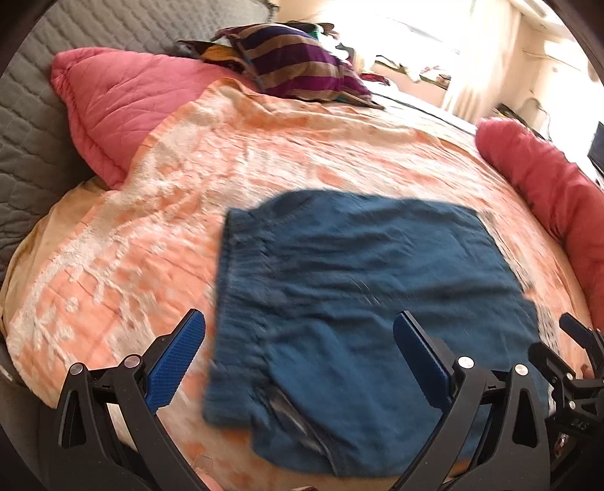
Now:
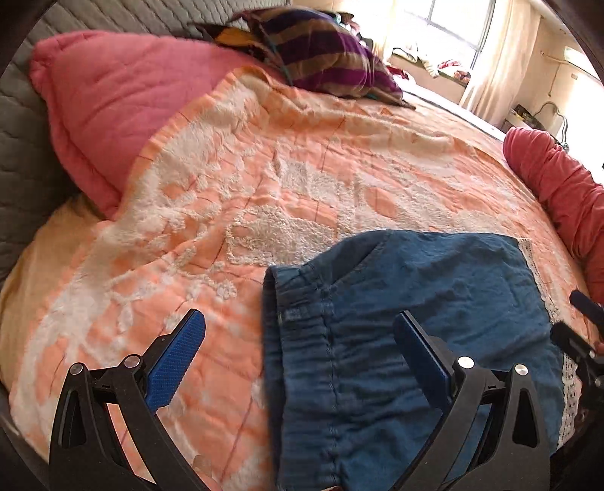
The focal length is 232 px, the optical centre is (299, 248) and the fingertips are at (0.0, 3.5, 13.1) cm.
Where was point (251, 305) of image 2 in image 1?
[213, 236]
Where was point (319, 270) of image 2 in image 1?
[263, 210]
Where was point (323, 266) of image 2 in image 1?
[266, 208]
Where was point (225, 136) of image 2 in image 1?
[206, 133]
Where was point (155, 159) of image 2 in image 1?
[153, 147]
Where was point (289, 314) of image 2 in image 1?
[237, 236]
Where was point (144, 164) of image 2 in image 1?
[145, 149]
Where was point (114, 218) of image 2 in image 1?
[119, 189]
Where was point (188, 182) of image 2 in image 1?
[177, 164]
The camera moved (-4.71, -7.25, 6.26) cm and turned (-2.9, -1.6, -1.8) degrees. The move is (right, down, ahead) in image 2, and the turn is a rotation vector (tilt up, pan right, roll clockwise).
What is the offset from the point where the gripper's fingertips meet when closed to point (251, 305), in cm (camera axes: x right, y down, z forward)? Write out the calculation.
In image 1: (213, 236)
Lens distortion: small
With the camera's turn undone = (213, 236) rotated by (2.9, 1.6, 1.8) degrees = (221, 222)
Shift in y = 222 - 305 = -83 px
Pixels from centre = 222 - 248 = -26 px
Depth = (focal length × move down - pixels from centre × move ahead) / shift = (232 × (-7.25) - (-26) × 6.26) / (-83) = (-1682 - (-162.76)) / (-83) = -1519.24 / (-83) = 18.3 cm
Right of the camera ≈ -3.9 cm
Down from the camera ≈ 4.6 cm
From the fingertips = (right, down, depth) - fingertips = (-3.9, 4.6, 18.3) - (0.0, 3.5, 13.1) = (-3.9, 1.1, 5.2) cm
Between the fingers? no
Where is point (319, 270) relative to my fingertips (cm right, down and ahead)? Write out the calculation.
In image 1: (263, 210)
Lens distortion: small
With the camera's turn undone = (263, 210) rotated by (2.9, 1.6, 1.8) degrees = (271, 197)
Shift in y = 197 - 270 = -73 px
Pixels from centre = 197 - 248 = -51 px
Depth = (focal length × move down - pixels from centre × move ahead) / shift = (232 × (-7.25) - (-51) × 6.26) / (-73) = (-1682 - (-319.26)) / (-73) = -1362.74 / (-73) = 18.7 cm
Right of the camera = (x - centre x) × depth / focal length = (319 - 299) × 18.7 / 232 = 1.6 cm
Down from the camera = (y - centre y) × depth / focal length = (270 - 248) × 18.7 / 232 = 1.8 cm
From the fingertips = (right, down, depth) - fingertips = (1.6, 1.8, 18.7) - (0.0, 3.5, 13.1) = (1.6, -1.7, 5.6) cm
Between the fingers? no
